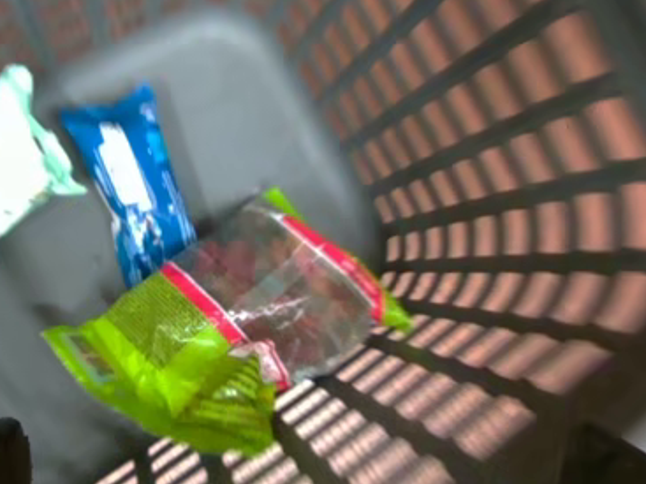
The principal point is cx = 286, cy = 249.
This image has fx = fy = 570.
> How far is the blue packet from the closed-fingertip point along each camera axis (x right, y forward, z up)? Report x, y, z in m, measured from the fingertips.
(-0.101, 0.244, 0.105)
